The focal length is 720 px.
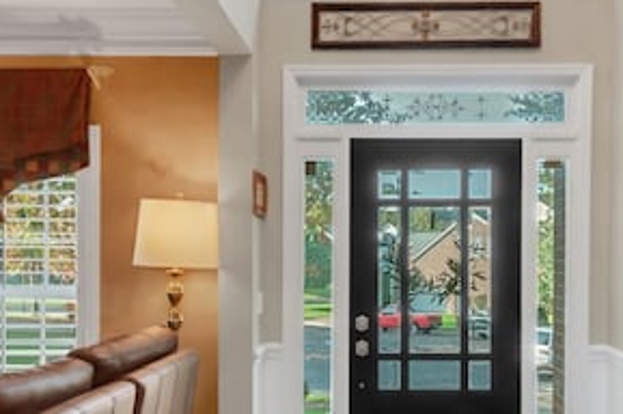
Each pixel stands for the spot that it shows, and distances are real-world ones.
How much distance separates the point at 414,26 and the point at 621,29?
1.07 m

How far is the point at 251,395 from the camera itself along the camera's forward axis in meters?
3.59

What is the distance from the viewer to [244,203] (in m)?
3.67

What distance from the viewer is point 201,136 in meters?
4.16

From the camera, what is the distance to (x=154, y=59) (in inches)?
166

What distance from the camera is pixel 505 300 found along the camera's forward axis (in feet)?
13.0

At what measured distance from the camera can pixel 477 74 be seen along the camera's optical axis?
392 cm

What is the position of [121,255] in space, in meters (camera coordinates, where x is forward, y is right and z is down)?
(4.13, -1.08, 0.29)

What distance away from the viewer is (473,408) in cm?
391

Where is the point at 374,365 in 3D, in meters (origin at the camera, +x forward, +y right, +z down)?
(3.96, 0.35, 0.89)

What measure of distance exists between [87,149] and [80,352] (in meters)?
1.74

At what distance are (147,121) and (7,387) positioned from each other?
2.38 meters

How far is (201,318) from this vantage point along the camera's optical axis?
4.07m

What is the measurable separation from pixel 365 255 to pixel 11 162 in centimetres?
204

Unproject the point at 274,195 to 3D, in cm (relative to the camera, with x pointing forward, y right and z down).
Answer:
(395, -20, -6)

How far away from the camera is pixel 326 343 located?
13.1 feet

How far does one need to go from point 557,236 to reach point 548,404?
95 cm

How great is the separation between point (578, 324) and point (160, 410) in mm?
2328
